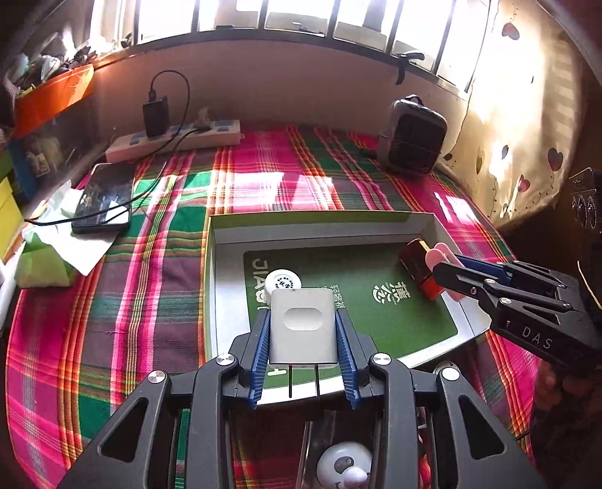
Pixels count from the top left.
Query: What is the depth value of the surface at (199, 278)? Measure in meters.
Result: around 0.184 m
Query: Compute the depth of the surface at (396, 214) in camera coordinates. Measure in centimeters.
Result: around 22.9 cm
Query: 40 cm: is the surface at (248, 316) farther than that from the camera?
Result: no
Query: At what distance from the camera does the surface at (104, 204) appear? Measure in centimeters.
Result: around 19.4 cm
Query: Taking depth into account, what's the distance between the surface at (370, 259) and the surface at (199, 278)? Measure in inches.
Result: around 6.4 in
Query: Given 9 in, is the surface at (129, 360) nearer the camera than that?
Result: yes
